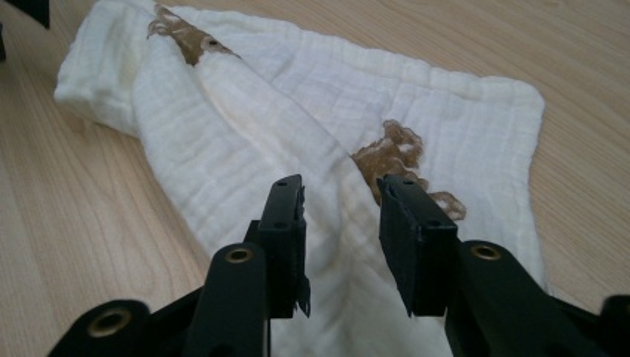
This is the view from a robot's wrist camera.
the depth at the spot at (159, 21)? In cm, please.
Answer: approximately 18.8 cm
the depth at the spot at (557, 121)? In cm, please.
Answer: approximately 17.0 cm
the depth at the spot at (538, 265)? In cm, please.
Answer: approximately 13.0 cm
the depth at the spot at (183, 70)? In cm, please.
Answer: approximately 17.0 cm
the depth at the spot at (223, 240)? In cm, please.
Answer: approximately 12.0 cm
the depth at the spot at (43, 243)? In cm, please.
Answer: approximately 14.3 cm
